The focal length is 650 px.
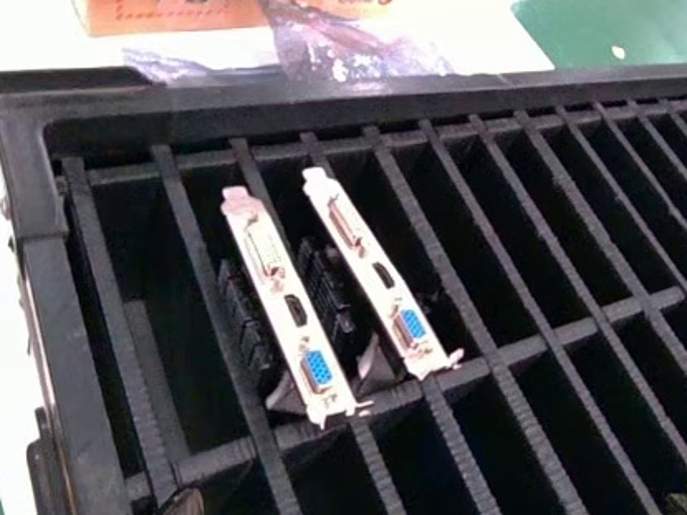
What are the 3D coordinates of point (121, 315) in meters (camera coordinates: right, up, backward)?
(-0.085, -0.022, -0.257)

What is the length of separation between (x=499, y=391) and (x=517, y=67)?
461 millimetres

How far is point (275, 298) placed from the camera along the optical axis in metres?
0.258

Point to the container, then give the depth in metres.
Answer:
(27, 244), 0.242 metres

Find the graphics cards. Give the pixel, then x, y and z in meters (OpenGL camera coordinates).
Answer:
(283, 310), at (-0.023, -0.020, -0.255)

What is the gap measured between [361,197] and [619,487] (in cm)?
19.5

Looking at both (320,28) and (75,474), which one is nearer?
(75,474)

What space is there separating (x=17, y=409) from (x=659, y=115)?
0.464 metres

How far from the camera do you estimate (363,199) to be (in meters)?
0.363

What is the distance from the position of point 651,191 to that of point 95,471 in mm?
368

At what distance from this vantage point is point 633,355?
0.352 metres

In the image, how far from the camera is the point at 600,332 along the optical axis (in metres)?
0.329

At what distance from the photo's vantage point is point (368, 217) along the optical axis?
361mm

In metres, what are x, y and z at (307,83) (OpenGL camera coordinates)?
(-0.019, 0.090, -0.335)

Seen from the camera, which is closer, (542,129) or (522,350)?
(522,350)

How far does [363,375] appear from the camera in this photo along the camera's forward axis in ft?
0.907

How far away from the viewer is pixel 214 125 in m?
0.313

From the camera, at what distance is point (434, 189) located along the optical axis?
1.217 ft

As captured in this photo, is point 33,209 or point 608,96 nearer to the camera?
point 33,209
